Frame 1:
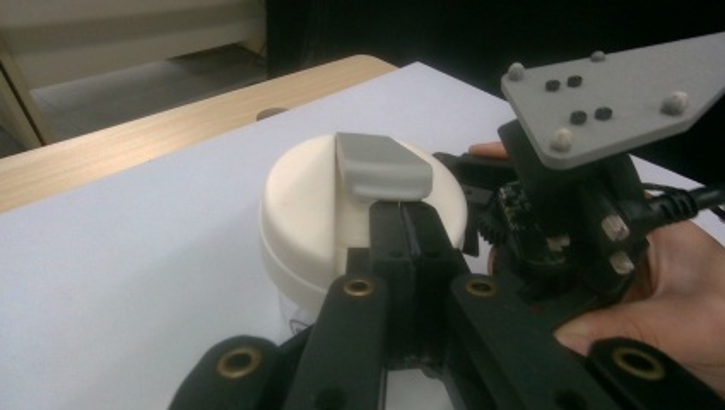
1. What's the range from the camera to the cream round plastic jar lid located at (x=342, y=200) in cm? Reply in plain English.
Its depth is about 11.9 cm.
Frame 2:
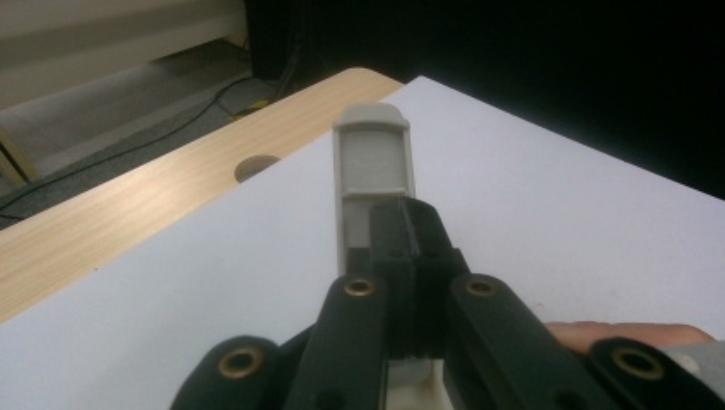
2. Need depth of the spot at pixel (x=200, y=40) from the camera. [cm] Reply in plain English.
Looks like 151.3 cm.
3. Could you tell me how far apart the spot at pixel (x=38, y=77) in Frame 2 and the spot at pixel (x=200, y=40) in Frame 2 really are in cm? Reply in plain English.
They're about 58.5 cm apart.
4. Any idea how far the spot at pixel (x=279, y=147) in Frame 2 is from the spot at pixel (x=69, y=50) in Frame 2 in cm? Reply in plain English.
Around 121.0 cm, point to point.
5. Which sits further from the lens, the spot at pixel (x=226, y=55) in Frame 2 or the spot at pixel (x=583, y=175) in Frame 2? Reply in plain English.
The farther one is the spot at pixel (x=226, y=55) in Frame 2.
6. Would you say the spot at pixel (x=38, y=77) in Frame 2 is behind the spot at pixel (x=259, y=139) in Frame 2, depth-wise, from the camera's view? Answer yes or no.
Yes
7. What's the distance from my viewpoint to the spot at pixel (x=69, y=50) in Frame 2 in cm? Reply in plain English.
Estimated at 115.5 cm.
